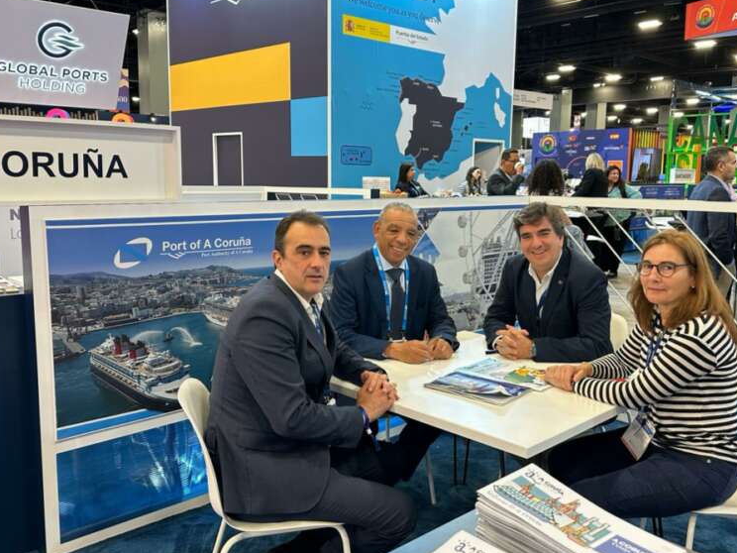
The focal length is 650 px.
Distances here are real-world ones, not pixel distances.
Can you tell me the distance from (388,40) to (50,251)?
5.39 m

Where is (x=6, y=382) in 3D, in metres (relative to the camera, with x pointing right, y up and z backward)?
(-1.33, -0.39, -2.44)

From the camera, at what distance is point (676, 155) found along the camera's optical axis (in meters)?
11.7

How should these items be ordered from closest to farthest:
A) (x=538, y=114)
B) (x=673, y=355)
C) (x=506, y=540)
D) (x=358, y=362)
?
(x=506, y=540) → (x=673, y=355) → (x=358, y=362) → (x=538, y=114)

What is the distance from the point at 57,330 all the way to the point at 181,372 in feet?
1.74

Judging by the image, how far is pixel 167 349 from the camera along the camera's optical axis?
2749mm

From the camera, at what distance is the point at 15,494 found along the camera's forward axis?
2.51 metres

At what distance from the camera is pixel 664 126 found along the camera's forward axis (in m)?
21.4

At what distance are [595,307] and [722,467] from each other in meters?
0.81

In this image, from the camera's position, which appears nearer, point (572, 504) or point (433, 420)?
point (572, 504)

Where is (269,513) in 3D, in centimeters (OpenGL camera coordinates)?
(-27, -66, -183)

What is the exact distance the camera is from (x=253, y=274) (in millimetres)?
2945

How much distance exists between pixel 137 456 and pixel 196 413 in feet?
3.26

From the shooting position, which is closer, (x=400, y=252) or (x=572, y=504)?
(x=572, y=504)

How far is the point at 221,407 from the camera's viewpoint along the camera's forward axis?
6.10 feet

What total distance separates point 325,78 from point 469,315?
11.9ft

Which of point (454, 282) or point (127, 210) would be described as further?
point (454, 282)

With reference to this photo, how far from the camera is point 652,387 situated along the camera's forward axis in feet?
6.21

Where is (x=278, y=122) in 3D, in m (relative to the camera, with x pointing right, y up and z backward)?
(-1.00, 1.72, -7.29)

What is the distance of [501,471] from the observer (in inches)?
108

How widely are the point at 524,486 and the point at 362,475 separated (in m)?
1.10

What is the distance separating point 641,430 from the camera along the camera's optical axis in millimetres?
2003

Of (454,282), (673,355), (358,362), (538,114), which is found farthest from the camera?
(538,114)
